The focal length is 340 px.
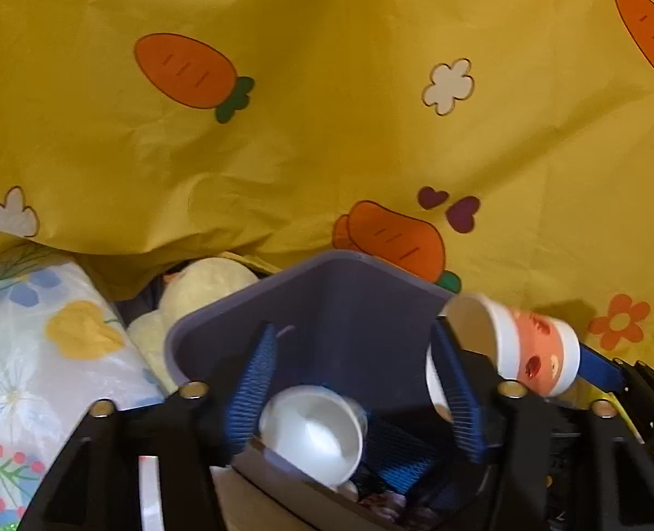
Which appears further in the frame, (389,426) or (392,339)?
(389,426)

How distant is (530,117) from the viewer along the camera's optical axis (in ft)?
0.892

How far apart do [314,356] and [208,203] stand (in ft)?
0.812

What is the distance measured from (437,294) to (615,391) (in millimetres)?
195

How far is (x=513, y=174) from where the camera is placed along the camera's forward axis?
1.033 feet

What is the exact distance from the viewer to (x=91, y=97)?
252 millimetres

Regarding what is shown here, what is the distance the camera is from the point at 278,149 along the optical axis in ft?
1.468

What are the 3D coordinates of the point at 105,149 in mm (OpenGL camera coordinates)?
(-250, 123, -292)

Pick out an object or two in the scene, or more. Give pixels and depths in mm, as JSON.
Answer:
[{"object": "bin", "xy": [303, 301], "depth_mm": 315}]

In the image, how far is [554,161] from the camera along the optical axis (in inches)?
11.08

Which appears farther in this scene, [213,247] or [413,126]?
[213,247]

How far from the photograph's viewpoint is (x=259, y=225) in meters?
0.504

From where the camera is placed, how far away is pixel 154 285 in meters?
0.465

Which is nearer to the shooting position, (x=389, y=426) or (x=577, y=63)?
(x=577, y=63)

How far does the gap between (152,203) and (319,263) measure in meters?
0.234

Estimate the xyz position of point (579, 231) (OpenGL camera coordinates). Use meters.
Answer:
(0.281, 0.033, -0.291)

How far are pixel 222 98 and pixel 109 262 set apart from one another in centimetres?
26.0

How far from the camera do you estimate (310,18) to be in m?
0.345
